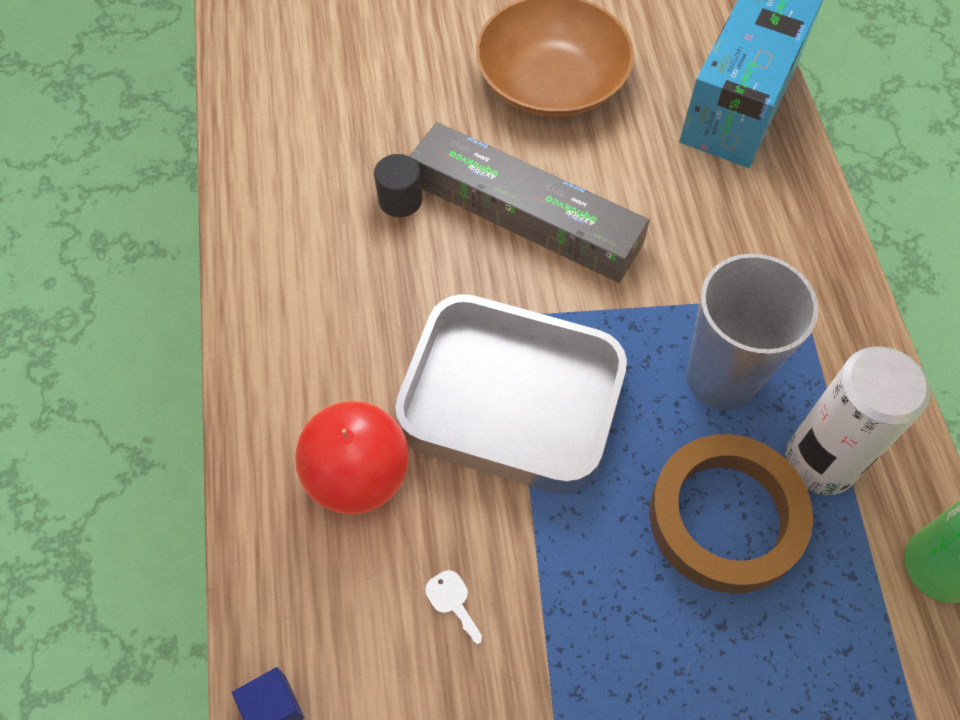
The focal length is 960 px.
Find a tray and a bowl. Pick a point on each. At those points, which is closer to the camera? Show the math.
Tray: pixel (512, 393), depth ~ 72.8 cm
Bowl: pixel (554, 55), depth ~ 88.8 cm
Depths: 72.8 < 88.8
Answer: tray
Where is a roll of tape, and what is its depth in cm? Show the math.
Pixel: (758, 468)
Opposite edges: (658, 478), (803, 550)
Size in the image = sqrt((803 - 658)**2 + (550 - 478)**2) = 162 px
Real size ~ 10.7 cm
Depth = focal length * real size / size in the image = 960 * 10.7 / 162 = 63.4 cm
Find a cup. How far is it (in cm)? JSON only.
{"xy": [750, 317], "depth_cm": 70.6}
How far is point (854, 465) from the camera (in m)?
0.637
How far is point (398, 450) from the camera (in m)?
0.653
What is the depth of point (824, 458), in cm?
64.5
